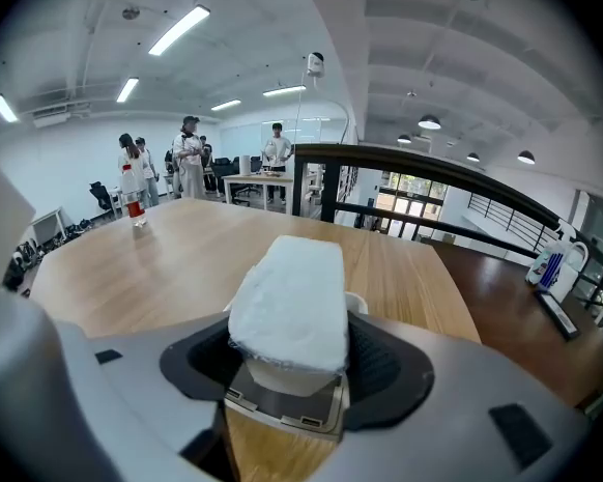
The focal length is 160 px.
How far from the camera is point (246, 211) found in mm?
543

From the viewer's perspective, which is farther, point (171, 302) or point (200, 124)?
point (200, 124)

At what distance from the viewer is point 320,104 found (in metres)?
3.662

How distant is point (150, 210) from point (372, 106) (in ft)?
19.143

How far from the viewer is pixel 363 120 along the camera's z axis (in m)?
3.751

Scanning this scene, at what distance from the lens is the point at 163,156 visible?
140.14 inches

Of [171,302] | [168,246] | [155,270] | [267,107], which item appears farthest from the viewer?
[267,107]

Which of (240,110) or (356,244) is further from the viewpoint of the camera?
(240,110)

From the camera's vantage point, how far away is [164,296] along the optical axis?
18.2 cm

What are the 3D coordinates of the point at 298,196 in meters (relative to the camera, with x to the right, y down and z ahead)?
(-0.010, -0.189, 0.648)

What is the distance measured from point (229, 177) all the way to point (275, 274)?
1972 millimetres

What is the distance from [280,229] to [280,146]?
2.884 metres

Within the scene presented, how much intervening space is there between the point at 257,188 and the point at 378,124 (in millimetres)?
4569

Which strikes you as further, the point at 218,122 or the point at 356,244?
the point at 218,122

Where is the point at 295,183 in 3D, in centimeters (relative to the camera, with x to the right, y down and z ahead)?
(-2.2, -23.6, 62.2)

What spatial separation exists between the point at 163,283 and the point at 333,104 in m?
5.356

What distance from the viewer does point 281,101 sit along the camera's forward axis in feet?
12.292

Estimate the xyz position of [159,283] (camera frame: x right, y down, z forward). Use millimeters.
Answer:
(-239, 74, 203)

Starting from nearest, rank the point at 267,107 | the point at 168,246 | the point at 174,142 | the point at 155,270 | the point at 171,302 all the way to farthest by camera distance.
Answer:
the point at 171,302, the point at 155,270, the point at 168,246, the point at 174,142, the point at 267,107

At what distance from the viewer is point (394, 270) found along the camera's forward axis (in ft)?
0.948

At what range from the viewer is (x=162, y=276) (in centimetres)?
21.8

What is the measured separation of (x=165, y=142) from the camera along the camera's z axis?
11.248 feet

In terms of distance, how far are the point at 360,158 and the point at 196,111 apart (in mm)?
6435
